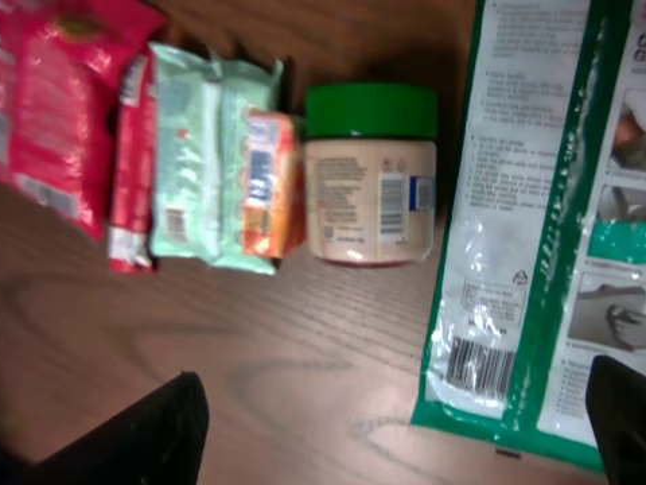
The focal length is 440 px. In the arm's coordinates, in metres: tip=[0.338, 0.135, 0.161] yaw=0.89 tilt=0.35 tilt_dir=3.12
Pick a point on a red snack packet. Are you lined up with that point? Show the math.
Red snack packet: at (136, 135)
Going straight down, the gripper lands at: (447, 258)
Gap right in the picture ≈ -0.203 m
Gap up in the picture ≈ 0.072 m
Picture right, in the arm's axes = (cos(yaw), sin(yaw)) = (cos(0.89), sin(0.89)) = (0.629, 0.777)
Picture up, in the arm's axes = (-sin(yaw), cos(yaw)) = (-0.777, 0.629)
Move = gap right × picture right + gap up × picture up = -0.203 × (0.629, 0.777) + 0.072 × (-0.777, 0.629) = (-0.184, -0.112) m
Goal = tip + move = (0.338, 0.135) + (-0.184, -0.112) = (0.154, 0.023) m
Length of the move = √((-0.184)² + (-0.112)²) = 0.215 m
Lined up (within 0.02 m)? 0.215 ≥ 0.02, so no
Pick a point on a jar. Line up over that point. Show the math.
Jar: at (369, 120)
Going straight down, the gripper lands at: (447, 258)
Gap right in the picture ≈ -0.031 m
Gap up in the picture ≈ 0.071 m
Picture right, in the arm's axes = (cos(yaw), sin(yaw)) = (cos(0.89), sin(0.89)) = (0.629, 0.777)
Picture up, in the arm's axes = (-sin(yaw), cos(yaw)) = (-0.777, 0.629)
Move = gap right × picture right + gap up × picture up = -0.031 × (0.629, 0.777) + 0.071 × (-0.777, 0.629) = (-0.075, 0.021) m
Goal = tip + move = (0.338, 0.135) + (-0.075, 0.021) = (0.263, 0.156) m
Length of the move = √((-0.075)² + 0.021²) = 0.078 m
Already lined up (within 0.02 m)? 0.078 ≥ 0.02, so no
